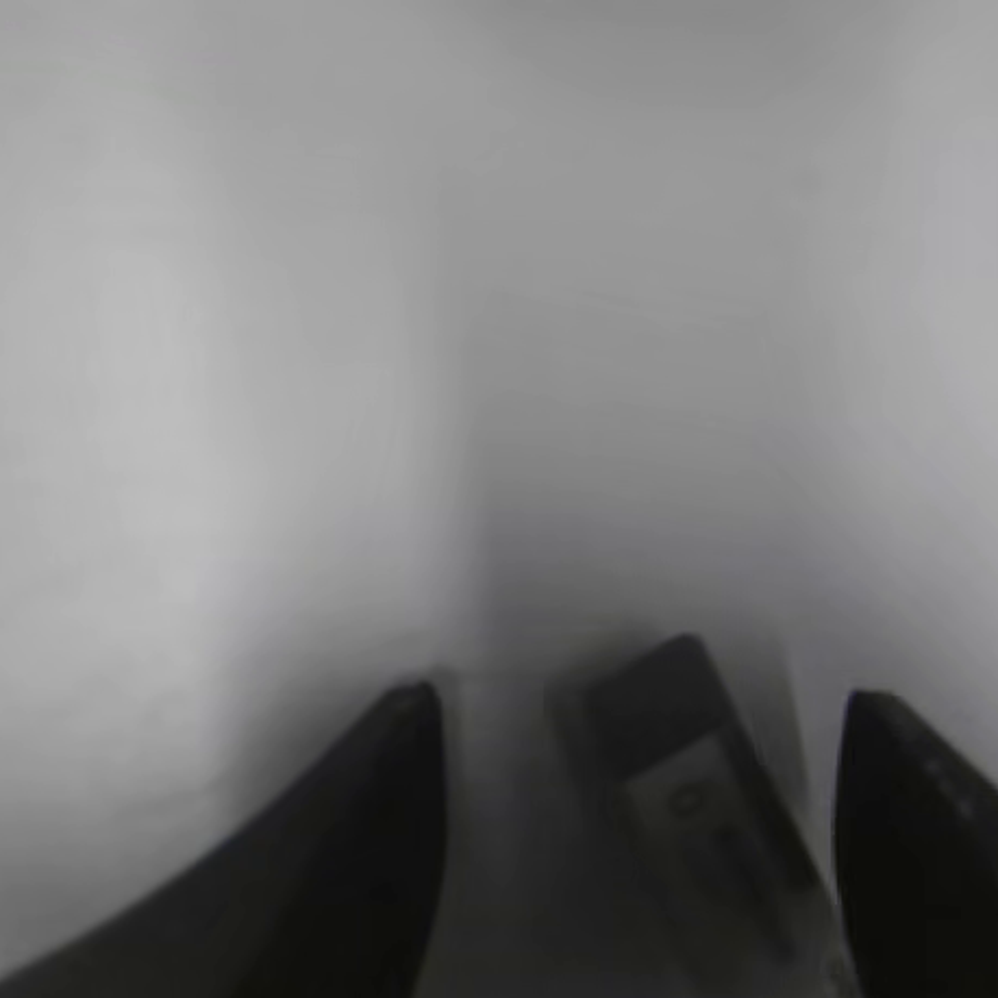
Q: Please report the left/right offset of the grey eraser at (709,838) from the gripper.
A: Right: 0.8 centimeters
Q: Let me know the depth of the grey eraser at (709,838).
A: About 11.9 centimeters
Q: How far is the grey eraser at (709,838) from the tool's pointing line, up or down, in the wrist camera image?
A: Down: 0.3 centimeters
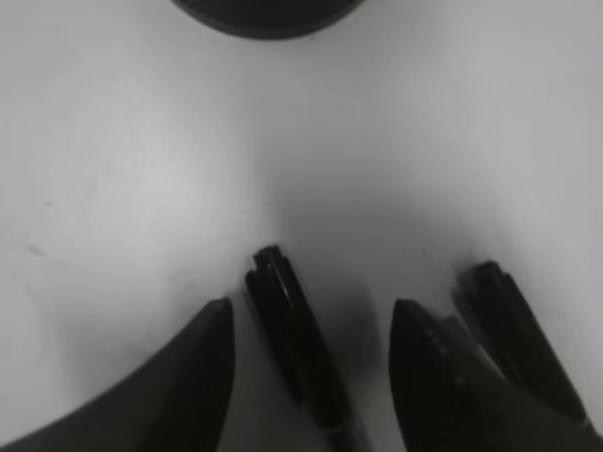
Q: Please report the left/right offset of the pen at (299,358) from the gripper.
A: Left: 0.3 centimeters
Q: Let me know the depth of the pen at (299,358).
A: About 13.1 centimeters
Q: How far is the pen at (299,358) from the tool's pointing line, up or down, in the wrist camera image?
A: Down: 1.0 centimeters
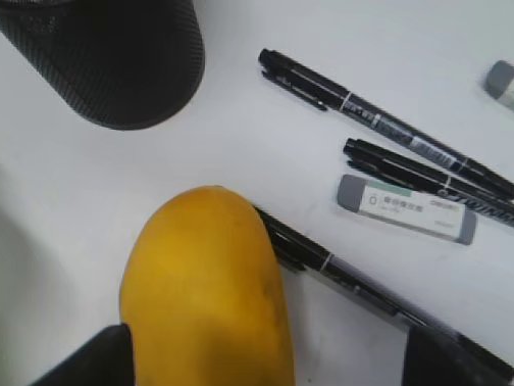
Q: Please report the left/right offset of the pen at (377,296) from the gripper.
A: Right: 5.1 centimeters
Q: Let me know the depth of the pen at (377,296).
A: About 22.4 centimeters
